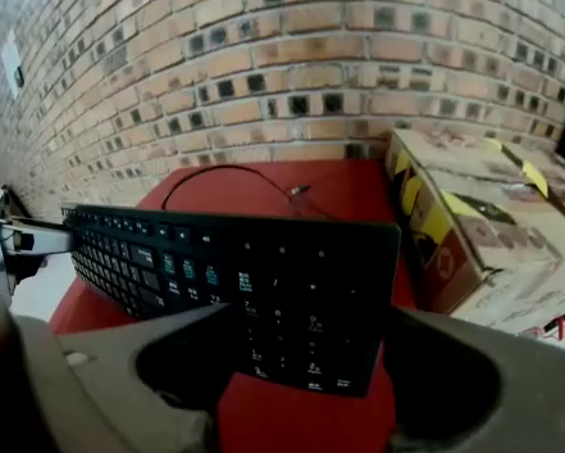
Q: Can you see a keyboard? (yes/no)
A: Yes
